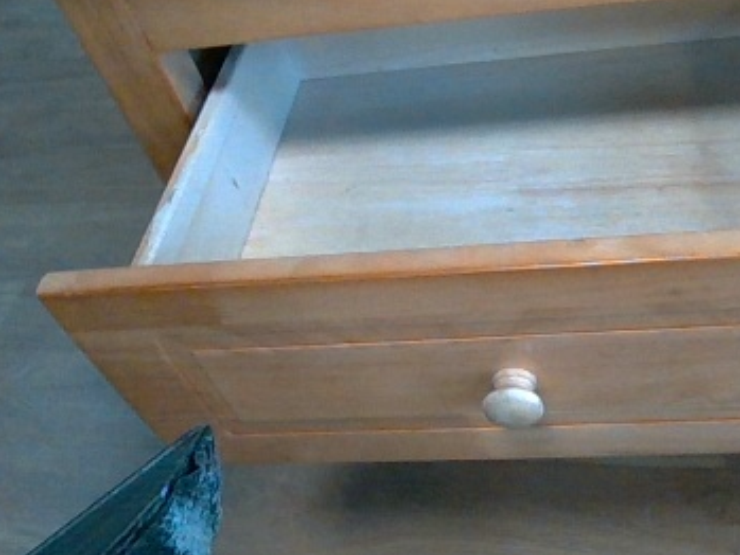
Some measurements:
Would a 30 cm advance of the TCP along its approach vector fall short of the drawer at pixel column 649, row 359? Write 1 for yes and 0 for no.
0
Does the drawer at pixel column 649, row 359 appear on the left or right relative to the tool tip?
right
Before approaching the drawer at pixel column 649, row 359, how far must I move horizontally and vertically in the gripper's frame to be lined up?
right: 5.9 cm, then down: 13.4 cm
